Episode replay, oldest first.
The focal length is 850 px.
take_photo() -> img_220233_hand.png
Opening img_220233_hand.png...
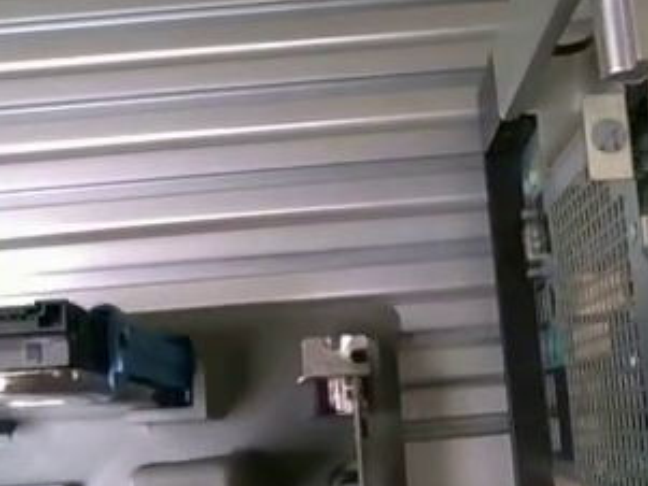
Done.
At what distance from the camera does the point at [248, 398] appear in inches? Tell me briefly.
Roughly 14.5 in.
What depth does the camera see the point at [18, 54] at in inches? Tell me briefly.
The camera is 16.5 in from the point at [18, 54].
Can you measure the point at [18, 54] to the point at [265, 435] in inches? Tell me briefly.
I'd say 8.5 in.
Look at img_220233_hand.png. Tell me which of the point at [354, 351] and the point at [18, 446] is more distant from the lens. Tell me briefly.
That's the point at [18, 446].
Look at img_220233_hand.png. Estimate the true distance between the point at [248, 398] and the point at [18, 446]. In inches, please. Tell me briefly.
Estimated: 4.0 in.
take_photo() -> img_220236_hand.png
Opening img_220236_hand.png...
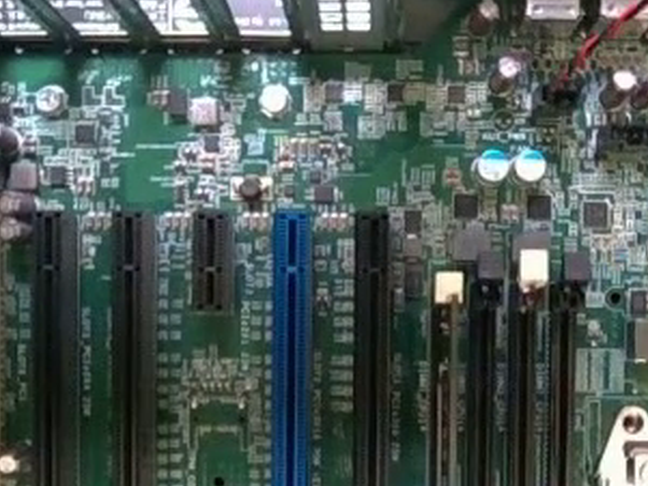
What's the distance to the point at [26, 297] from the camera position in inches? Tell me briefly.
About 8.9 in.
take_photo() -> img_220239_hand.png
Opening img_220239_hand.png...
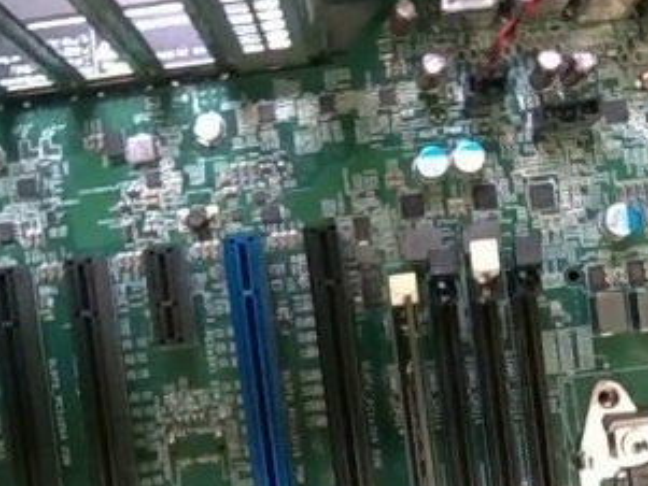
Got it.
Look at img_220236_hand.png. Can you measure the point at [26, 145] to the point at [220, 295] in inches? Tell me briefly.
Looks like 2.6 in.
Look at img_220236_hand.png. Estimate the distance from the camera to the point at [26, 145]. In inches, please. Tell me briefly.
Maybe 9.0 in.
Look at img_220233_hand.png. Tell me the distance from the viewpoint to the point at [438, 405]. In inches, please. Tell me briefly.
14.6 in from the camera.
